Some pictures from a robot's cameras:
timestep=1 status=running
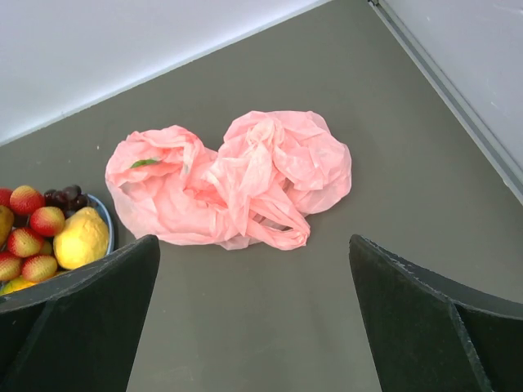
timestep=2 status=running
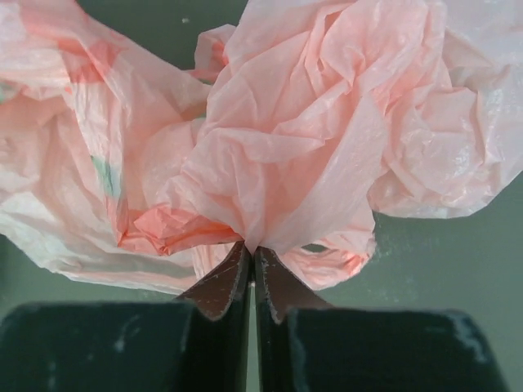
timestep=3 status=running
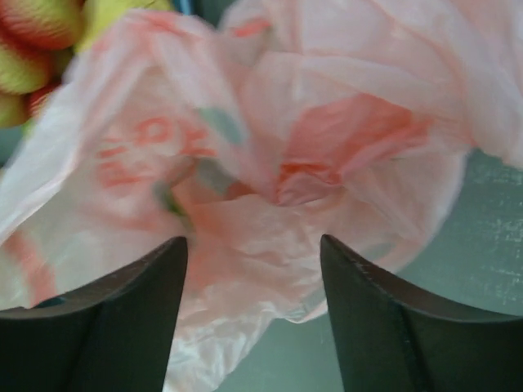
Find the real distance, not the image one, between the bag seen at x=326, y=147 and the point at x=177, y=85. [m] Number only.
0.08
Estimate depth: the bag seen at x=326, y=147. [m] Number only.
0.17
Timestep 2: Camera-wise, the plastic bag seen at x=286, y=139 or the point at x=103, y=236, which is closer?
plastic bag seen at x=286, y=139
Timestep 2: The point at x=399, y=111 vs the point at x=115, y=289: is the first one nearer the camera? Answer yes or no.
yes
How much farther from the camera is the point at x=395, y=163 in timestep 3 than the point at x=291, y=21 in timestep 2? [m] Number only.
0.02
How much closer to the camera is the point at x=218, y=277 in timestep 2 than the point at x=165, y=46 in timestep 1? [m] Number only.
0.53
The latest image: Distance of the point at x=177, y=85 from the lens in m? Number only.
0.16
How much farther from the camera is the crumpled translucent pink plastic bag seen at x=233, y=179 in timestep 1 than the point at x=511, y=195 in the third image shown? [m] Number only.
0.19
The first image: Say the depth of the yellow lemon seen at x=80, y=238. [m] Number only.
0.42
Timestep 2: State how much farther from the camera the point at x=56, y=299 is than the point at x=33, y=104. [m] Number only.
0.08
